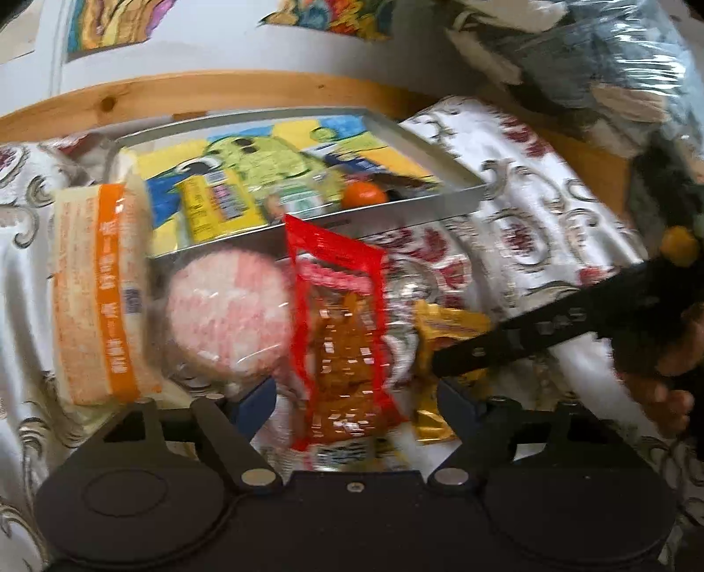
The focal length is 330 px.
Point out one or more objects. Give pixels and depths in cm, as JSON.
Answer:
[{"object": "red pouch", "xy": [339, 339], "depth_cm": 17.4}]

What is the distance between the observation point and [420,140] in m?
0.37

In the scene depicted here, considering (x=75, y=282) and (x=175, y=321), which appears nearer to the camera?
(x=75, y=282)

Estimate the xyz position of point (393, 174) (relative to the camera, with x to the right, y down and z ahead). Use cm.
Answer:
(3.6, -12.4, 30.1)

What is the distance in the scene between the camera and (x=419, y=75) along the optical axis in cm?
52.1

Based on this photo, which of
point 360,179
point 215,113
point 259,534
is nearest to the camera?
point 259,534

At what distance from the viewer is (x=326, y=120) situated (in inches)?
16.30

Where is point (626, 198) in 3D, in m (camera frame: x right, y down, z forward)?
(0.438, -0.169, 0.380)

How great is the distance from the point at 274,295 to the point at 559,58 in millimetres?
456

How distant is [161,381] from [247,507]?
110mm

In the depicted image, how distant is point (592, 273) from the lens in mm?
261

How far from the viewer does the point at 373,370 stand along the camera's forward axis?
0.18 meters

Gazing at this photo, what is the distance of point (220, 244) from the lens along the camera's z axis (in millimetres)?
179

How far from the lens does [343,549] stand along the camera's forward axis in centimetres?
4.1

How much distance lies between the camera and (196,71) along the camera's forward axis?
0.963 feet

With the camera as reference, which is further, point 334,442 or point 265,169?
point 265,169

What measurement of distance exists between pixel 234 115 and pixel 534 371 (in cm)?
42.8

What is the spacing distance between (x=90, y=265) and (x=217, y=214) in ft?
0.36
